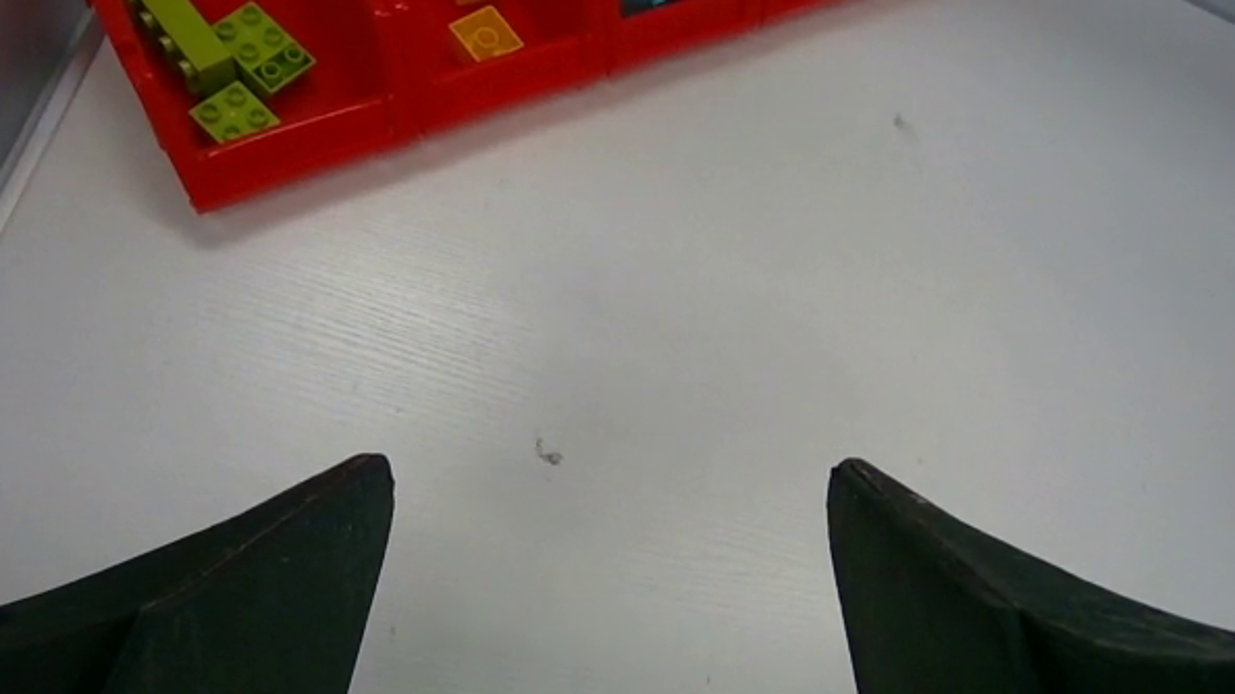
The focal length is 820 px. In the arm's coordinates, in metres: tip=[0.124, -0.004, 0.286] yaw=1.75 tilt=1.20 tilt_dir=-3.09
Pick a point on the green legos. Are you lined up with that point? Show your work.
Green legos: at (217, 44)
Where the gripper would land, going straight down: (450, 569)
Error right in the picture ≈ -0.138 m
Error up in the picture ≈ 0.252 m
Picture right, in the arm's axes = (cos(yaw), sin(yaw)) = (cos(1.75), sin(1.75)) = (-0.178, 0.984)
Picture up, in the arm's axes = (-sin(yaw), cos(yaw)) = (-0.984, -0.178)
Move = error right · picture right + error up · picture up = -0.138 · (-0.178, 0.984) + 0.252 · (-0.984, -0.178) = (-0.223, -0.181) m
New position = tip + move = (0.124, -0.004) + (-0.223, -0.181) = (-0.099, -0.185) m
Distance to move = √((-0.223)² + (-0.181)²) = 0.287 m
Lined up (within 0.02 m)? 0.287 ≥ 0.02, so no
